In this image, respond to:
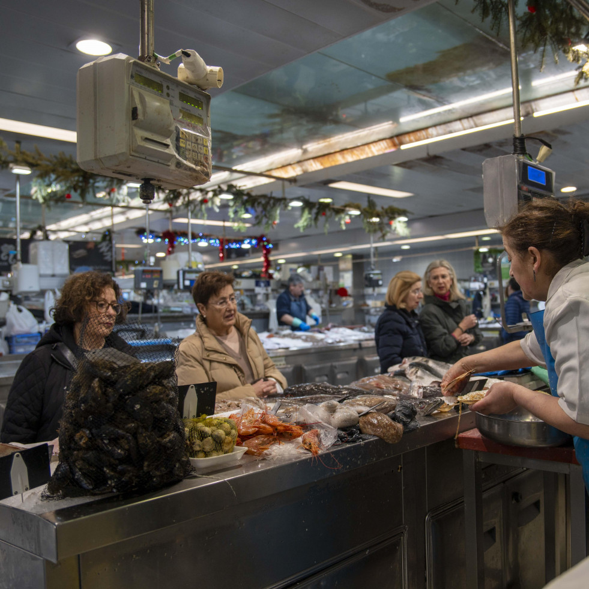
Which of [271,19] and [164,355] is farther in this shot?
[271,19]

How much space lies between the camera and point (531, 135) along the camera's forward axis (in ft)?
21.4

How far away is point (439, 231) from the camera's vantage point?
13.2 m

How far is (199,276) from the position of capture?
11.3 ft

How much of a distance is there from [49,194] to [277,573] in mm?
6343

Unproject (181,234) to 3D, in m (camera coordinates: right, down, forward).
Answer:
(-1.97, -1.04, 9.40)

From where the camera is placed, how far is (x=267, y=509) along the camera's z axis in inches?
70.5

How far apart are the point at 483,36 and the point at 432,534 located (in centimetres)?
425

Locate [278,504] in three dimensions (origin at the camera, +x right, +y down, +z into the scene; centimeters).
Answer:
(-5, 71, 182)

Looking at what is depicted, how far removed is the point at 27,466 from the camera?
5.03 ft

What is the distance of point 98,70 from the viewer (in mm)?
1786

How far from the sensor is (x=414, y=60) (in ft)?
17.1

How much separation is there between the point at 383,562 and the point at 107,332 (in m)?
1.66

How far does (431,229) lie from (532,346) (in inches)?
447

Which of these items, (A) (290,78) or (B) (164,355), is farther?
(A) (290,78)

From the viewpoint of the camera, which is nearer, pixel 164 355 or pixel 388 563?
pixel 164 355

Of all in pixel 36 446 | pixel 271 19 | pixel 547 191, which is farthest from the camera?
pixel 271 19

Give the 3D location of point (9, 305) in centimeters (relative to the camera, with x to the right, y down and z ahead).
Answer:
(-409, 15, 775)

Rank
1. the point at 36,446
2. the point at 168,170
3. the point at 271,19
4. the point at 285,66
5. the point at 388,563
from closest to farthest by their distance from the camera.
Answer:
the point at 36,446 → the point at 168,170 → the point at 388,563 → the point at 271,19 → the point at 285,66

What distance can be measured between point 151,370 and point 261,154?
7.25m

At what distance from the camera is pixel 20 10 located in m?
3.42

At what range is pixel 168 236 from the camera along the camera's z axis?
9.06 metres

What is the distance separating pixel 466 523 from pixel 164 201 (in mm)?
5950
